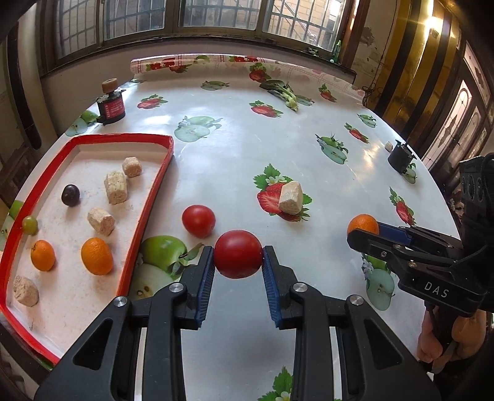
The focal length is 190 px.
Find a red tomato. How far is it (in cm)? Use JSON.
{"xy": [237, 256], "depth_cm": 10.4}
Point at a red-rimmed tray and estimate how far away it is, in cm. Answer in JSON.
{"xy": [81, 160], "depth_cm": 23.2}
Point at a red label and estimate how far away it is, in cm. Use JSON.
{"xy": [114, 107], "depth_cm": 29.1}
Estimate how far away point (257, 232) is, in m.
0.203
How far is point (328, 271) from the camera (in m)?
0.182
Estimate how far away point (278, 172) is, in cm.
26.7
